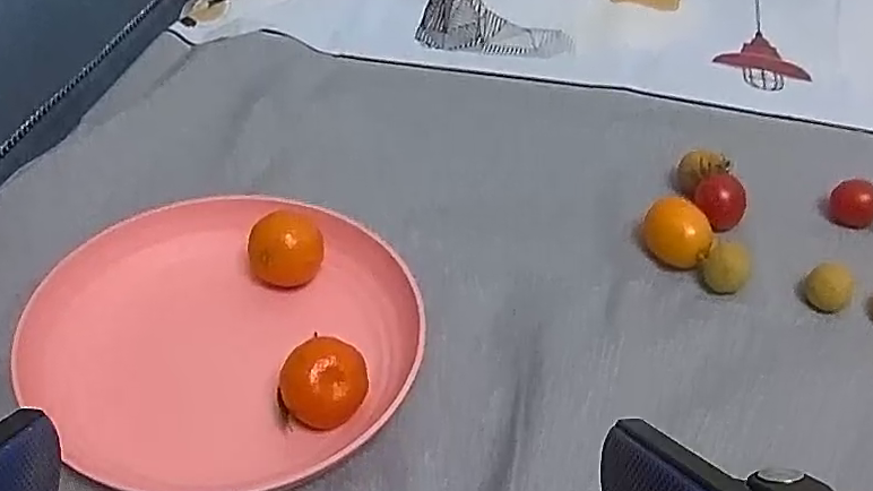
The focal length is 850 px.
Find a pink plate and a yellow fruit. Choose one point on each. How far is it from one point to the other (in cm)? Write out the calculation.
Pink plate: pixel (148, 345), depth: about 40.9 cm
Yellow fruit: pixel (726, 264), depth: about 40.6 cm
Difference in the image plane: about 29.8 cm
Depth difference = 40.9 - 40.6 = 0.3 cm
Distance = sqrt(difference in the image plane^2 + depth difference^2) = sqrt(29.8^2 + 0.3^2) = 29.8 cm
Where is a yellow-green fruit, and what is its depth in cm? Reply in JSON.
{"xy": [827, 289], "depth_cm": 38.9}
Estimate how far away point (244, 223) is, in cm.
46.4
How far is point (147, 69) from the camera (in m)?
0.632
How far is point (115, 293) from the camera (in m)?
0.432
